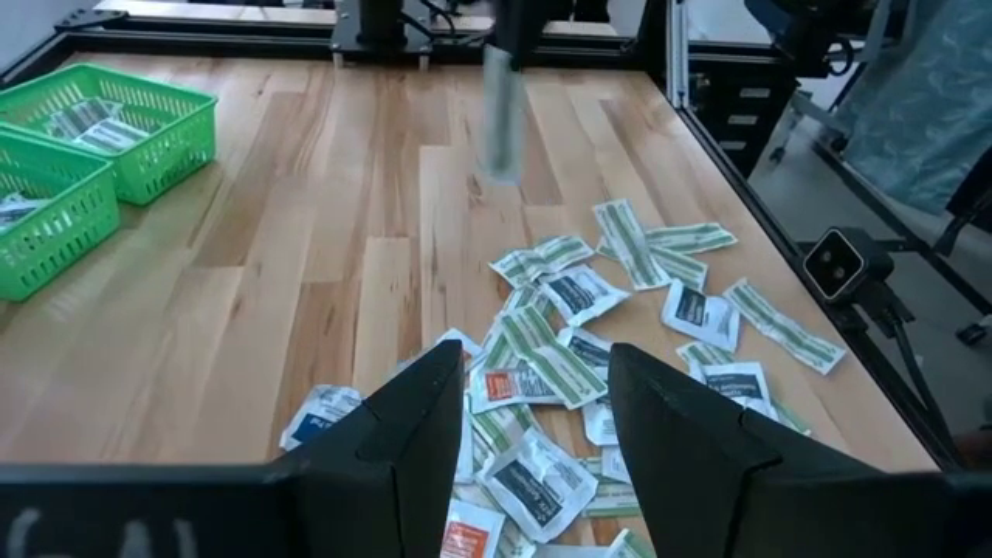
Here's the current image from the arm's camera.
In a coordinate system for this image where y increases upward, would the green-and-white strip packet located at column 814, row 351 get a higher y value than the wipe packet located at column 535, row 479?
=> yes
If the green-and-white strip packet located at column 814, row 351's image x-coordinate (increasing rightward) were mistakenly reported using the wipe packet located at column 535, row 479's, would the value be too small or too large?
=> too small
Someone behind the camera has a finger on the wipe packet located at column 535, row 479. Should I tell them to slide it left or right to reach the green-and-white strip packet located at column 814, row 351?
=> right
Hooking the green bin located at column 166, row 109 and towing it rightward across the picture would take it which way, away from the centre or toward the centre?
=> toward the centre
